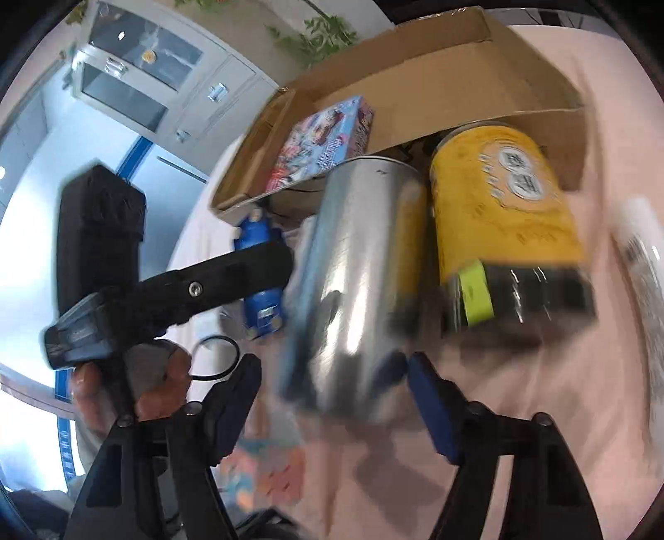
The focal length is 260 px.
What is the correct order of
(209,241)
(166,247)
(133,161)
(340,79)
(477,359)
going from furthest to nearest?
(166,247) → (133,161) → (209,241) → (340,79) → (477,359)

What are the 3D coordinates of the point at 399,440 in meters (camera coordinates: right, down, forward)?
(0.059, 0.138, 0.196)

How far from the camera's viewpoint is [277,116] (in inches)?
18.19

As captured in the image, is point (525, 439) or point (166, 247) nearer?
point (525, 439)

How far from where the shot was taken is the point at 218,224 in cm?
56.5

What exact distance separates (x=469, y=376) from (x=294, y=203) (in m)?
0.265

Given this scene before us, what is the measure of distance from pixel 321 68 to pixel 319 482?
0.673m

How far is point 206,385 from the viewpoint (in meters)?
0.401

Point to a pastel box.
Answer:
(265, 474)

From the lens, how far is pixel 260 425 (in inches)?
11.52

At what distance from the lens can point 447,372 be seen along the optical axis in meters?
0.194

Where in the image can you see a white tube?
(639,253)

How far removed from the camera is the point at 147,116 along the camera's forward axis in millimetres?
830

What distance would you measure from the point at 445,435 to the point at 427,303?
160 millimetres

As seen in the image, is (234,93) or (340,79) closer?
(340,79)

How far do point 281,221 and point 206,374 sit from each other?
306 mm

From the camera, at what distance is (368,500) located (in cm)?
18.6

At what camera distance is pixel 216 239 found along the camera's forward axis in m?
0.548

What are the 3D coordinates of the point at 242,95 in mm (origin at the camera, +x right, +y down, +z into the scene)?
(-361, -754, 750)
